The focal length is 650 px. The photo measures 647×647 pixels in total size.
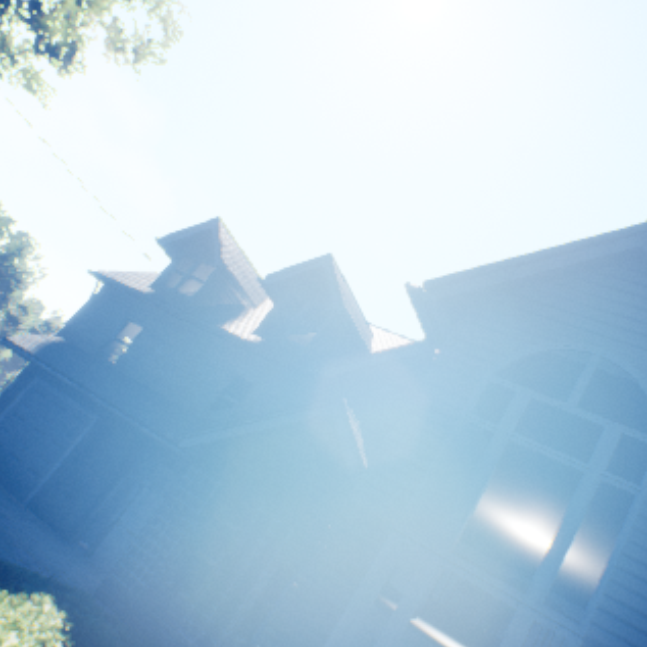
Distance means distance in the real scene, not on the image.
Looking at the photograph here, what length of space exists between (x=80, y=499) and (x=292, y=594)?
11832 mm

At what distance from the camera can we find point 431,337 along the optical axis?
10.5m

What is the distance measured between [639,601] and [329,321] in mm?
13086

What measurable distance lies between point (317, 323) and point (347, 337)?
2.02m

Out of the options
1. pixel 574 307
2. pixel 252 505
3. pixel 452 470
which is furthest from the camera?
pixel 252 505

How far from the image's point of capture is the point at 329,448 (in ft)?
44.5

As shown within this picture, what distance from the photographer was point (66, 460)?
63.4 ft

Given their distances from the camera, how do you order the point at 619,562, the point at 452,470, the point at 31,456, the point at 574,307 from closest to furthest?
the point at 619,562
the point at 574,307
the point at 452,470
the point at 31,456

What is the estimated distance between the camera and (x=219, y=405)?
24.6 meters

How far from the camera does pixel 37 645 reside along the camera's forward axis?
9094 mm

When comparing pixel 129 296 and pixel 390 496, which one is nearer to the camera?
pixel 390 496

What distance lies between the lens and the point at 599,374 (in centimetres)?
873

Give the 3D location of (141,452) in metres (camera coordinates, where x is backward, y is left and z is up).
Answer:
(-18.52, 4.91, -3.57)

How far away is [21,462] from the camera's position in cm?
1997

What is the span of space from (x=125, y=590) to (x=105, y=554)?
4.17 meters

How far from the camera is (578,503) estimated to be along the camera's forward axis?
300 inches

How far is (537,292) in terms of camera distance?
376 inches

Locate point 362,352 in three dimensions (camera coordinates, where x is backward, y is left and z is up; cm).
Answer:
(-2001, -127, -91)

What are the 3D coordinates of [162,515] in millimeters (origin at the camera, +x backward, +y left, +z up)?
(-14065, 3311, -4046)

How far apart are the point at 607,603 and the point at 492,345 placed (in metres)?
3.68

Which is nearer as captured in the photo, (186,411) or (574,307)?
(574,307)

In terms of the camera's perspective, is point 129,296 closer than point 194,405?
No

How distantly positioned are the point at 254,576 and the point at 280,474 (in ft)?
6.68
